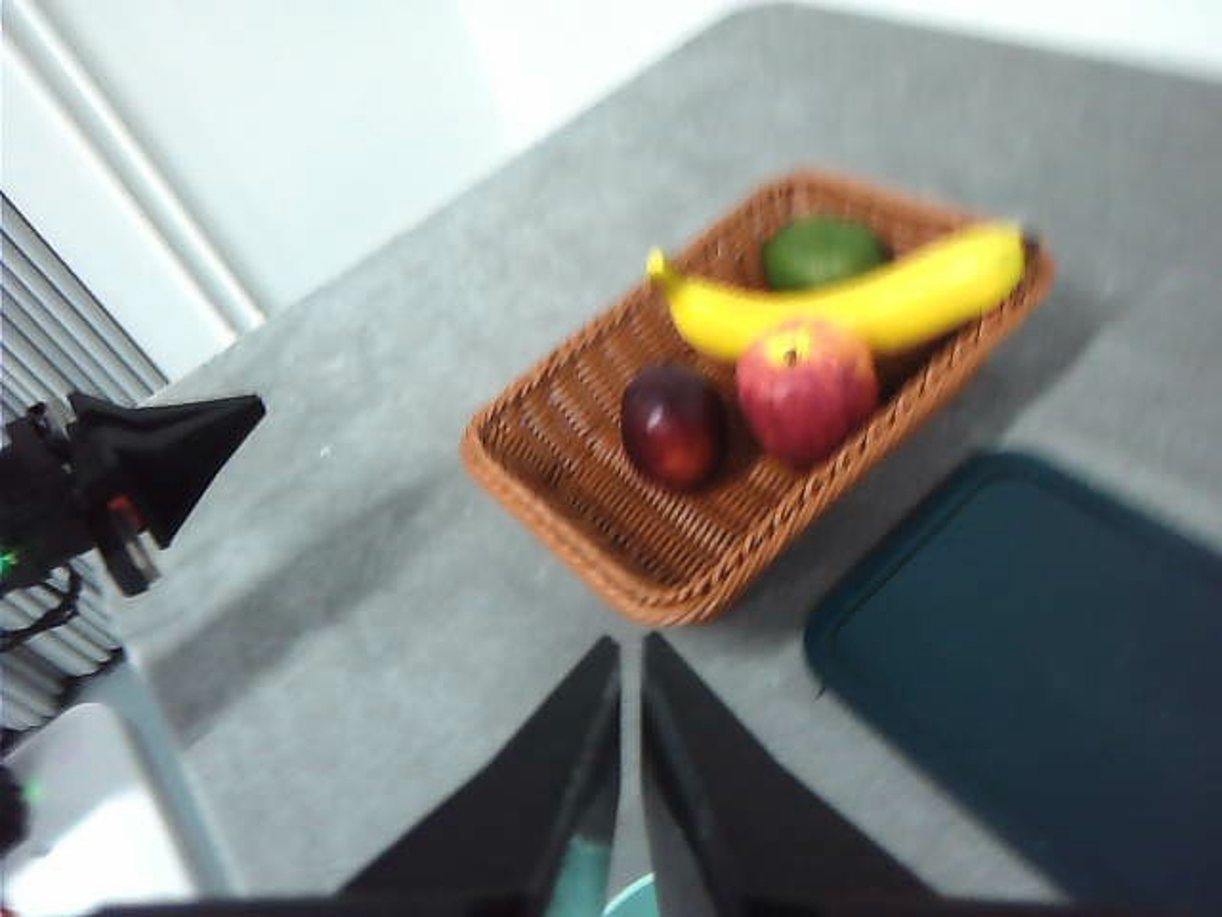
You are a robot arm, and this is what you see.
### So which is further, the dark flat tray @ (x=1032, y=669) or the dark maroon plum @ (x=673, y=426)?
dark maroon plum

### So which is further, the red apple @ (x=806, y=388) or the green fruit @ (x=821, y=251)?
green fruit

### For a two-finger grasp, how wide is the green fruit @ (x=821, y=251) in millimetres? Just the number.
66

### Does the dark maroon plum @ (x=673, y=426) stretch wider than 20 millimetres?
yes

### Quick check: how far is the green fruit @ (x=821, y=251) from the brown wicker basket @ (x=575, y=480) in millimetres? Just the number.
193

